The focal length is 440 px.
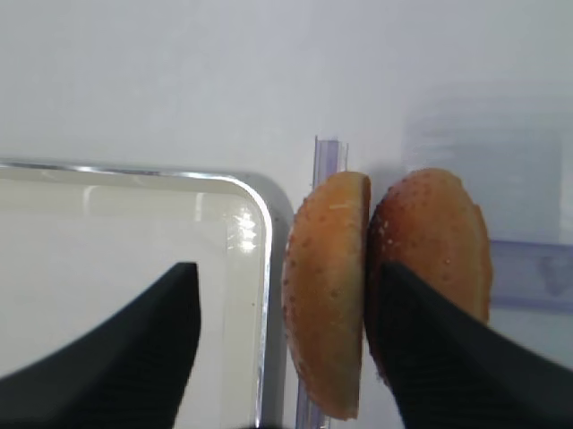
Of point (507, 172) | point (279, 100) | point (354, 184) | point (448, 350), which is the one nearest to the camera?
point (448, 350)

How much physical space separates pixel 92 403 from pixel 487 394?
0.054 metres

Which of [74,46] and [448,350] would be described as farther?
[74,46]

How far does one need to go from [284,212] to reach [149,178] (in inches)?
3.04

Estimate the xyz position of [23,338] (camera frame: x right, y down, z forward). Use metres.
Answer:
(-0.165, 0.086, 0.274)

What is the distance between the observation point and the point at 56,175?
26.0 cm

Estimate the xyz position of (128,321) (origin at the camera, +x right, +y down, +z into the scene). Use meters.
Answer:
(-0.031, 0.024, 0.086)

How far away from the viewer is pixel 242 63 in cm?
24.9

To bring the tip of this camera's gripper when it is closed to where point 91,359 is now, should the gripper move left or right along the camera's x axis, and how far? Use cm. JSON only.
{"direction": "left", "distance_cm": 3.2}

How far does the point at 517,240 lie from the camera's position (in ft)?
0.727

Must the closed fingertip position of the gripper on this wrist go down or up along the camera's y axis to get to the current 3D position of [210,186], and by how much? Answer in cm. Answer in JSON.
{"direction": "up", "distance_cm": 3.3}

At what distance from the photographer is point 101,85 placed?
0.266 metres

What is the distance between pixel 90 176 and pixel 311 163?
0.419 ft

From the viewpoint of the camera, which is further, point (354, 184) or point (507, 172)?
point (507, 172)

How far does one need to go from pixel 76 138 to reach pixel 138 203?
0.057 metres

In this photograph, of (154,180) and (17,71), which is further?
(17,71)

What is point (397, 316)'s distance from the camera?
92mm

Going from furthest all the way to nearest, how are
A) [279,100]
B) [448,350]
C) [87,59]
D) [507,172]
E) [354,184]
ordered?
[87,59]
[279,100]
[507,172]
[354,184]
[448,350]

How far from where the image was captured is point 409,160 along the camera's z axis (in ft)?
0.761

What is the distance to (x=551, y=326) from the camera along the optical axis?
22.0cm

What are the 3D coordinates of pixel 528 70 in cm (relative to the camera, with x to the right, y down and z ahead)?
(11.9, -6.5, 21.9)

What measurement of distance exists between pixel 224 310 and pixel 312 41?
0.524ft

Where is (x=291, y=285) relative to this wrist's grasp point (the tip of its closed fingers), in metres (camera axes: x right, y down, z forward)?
(0.001, 0.003, 0.021)

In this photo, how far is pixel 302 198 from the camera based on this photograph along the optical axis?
24.5 cm

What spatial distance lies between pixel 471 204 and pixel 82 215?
0.221 metres

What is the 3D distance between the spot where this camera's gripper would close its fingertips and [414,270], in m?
0.048

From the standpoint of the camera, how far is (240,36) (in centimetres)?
24.9
